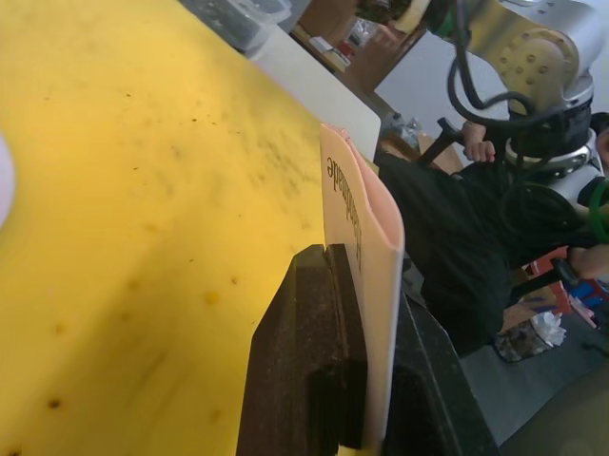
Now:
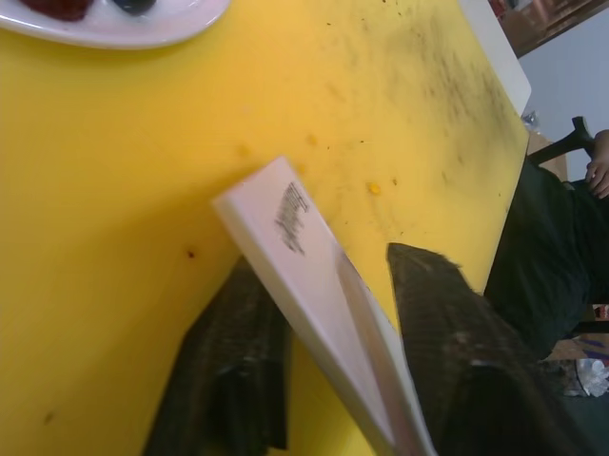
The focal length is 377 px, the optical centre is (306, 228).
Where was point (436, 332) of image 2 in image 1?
on the gripper
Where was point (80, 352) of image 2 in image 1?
out of view
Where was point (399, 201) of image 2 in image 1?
[242, 296]
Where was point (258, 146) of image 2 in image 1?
[76, 318]
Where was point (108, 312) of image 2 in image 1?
out of view
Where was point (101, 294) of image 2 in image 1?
out of view
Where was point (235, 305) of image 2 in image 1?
on the gripper
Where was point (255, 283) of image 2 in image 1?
on the gripper
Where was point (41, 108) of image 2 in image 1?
out of view
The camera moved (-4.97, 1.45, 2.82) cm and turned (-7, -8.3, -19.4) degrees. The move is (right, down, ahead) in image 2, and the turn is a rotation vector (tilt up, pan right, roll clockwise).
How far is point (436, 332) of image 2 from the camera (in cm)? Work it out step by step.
In image 1: it moves with the camera, so can't triangulate
Depth: about 6.5 cm
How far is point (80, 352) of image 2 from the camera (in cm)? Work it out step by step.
In image 1: out of view, so can't triangulate
Depth: about 7.0 cm
